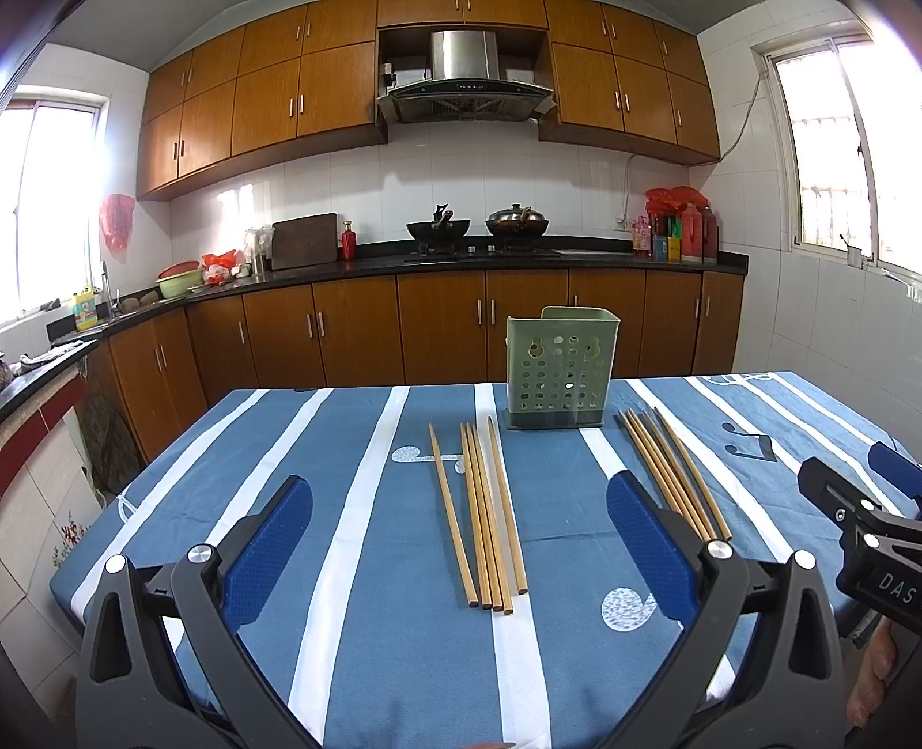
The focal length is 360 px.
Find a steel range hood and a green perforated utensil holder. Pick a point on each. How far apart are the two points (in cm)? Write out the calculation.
Steel range hood: at (465, 87), depth ≈ 125.6 cm
Green perforated utensil holder: at (562, 355), depth ≈ 40.2 cm
Gap in the image plane ≈ 131.3 cm
Depth gap = 125.6 - 40.2 = 85.4 cm
Total distance = √(gap in the image plane² + depth gap²) = √(131.3² + 85.4²) = 156.6 cm
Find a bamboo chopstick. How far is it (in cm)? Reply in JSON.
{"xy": [497, 461], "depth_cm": 37.8}
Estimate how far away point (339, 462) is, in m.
0.38
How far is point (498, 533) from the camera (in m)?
0.28
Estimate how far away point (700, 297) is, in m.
1.55
